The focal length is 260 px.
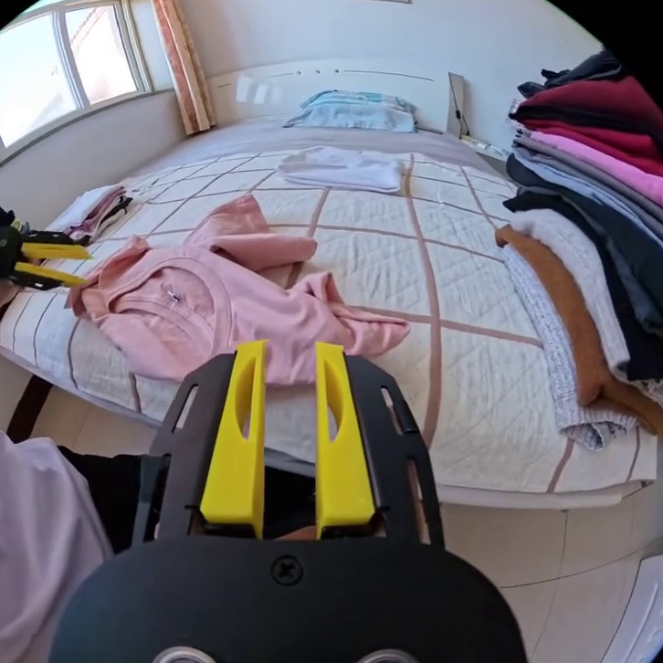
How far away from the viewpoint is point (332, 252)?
0.424m

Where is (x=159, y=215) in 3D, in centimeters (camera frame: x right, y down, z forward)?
(-47.4, -35.8, 60.4)

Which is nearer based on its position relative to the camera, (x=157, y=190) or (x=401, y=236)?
(x=401, y=236)

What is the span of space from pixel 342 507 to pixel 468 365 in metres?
0.287

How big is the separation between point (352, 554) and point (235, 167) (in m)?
1.108

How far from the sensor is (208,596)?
0.027m

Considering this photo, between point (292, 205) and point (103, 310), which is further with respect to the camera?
point (292, 205)

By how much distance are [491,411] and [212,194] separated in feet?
2.717

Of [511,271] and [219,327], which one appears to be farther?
[511,271]

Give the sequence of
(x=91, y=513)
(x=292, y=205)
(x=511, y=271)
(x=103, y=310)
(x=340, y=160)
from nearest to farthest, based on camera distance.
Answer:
(x=91, y=513), (x=103, y=310), (x=511, y=271), (x=292, y=205), (x=340, y=160)

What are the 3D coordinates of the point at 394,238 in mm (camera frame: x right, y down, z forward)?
(120, -174, 467)

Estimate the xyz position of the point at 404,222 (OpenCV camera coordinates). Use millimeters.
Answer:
(154, -230, 515)

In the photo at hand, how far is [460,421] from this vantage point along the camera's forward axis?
0.261 meters

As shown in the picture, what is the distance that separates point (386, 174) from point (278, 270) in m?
0.479

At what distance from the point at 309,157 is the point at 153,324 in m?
0.699

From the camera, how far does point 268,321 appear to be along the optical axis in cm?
25.1

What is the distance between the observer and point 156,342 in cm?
27.5

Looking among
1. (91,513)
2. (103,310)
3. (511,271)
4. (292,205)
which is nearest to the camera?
(91,513)

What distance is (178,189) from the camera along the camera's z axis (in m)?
0.746

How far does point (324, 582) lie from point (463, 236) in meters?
0.601

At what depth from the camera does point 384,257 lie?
0.420m

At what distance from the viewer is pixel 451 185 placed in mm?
711

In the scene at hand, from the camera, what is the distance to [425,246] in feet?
1.495
